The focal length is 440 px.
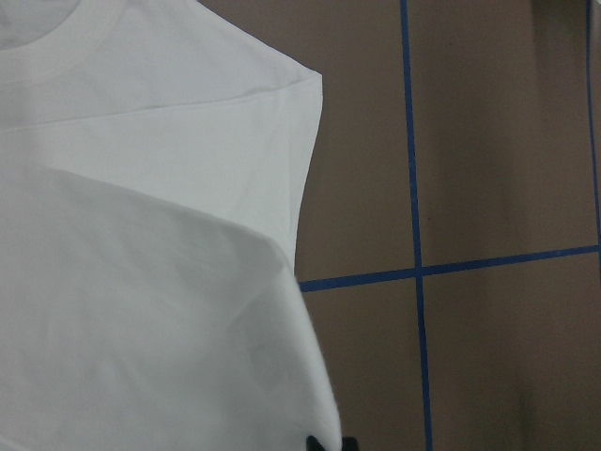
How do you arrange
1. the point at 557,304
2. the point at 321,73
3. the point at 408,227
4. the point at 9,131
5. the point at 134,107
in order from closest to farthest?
the point at 9,131 → the point at 134,107 → the point at 321,73 → the point at 408,227 → the point at 557,304

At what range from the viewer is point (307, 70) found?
1.327 feet

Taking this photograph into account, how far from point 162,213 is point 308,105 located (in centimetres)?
16.7

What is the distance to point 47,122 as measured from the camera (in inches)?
11.68

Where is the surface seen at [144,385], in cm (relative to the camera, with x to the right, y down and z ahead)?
(-10.6, 10.7, 29.5)

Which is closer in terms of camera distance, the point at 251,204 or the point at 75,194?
the point at 75,194

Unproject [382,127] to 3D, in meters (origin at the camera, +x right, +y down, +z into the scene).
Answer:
(0.085, -0.105, 0.456)

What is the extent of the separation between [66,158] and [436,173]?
37.1cm

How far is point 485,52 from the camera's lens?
55.3 cm

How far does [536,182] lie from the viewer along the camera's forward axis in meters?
0.600

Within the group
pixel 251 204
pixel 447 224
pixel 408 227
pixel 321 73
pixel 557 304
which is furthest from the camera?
pixel 557 304

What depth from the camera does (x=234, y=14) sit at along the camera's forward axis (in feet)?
1.229

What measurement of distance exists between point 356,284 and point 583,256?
43.7cm

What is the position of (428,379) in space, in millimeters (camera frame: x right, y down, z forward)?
(139, 164, 474)

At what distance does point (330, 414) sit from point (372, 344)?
0.277 metres

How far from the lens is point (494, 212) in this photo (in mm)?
548

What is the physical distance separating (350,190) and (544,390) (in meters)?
0.409

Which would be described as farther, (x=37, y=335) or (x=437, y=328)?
(x=437, y=328)

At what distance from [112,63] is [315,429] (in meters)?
0.289

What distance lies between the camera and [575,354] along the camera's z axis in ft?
2.075

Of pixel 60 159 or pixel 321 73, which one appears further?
pixel 321 73

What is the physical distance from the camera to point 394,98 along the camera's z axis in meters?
0.468

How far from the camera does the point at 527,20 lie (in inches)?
23.81
